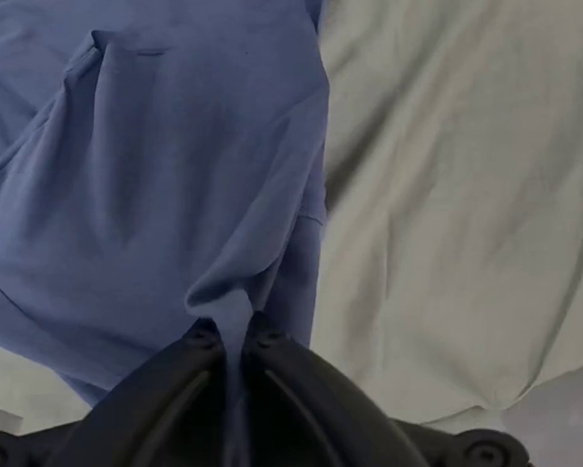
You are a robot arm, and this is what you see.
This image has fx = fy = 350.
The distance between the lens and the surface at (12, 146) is 171 mm.
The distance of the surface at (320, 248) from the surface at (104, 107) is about 138 mm.
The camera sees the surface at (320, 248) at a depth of 152 mm.
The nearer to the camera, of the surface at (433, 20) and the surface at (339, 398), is the surface at (339, 398).
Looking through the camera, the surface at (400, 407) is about 153 mm away.
